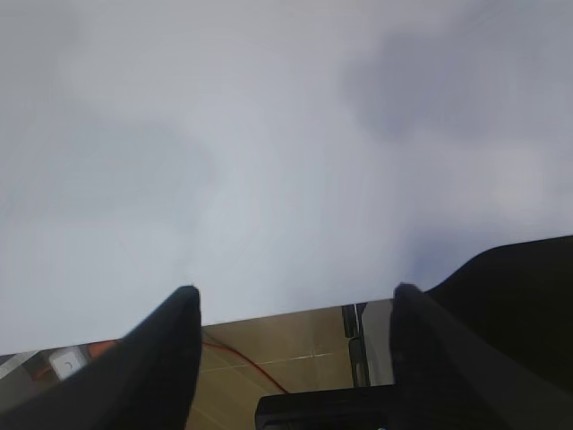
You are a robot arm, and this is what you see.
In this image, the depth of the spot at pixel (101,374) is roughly 3 inches.
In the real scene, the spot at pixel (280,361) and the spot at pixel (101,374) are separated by 44 inches, point to point.
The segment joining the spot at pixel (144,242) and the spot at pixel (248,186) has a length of 3 inches.
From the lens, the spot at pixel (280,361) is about 45 inches away.
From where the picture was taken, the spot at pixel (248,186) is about 12 inches away.
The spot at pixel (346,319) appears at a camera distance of 42 inches.
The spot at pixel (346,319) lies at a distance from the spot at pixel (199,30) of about 35 inches.
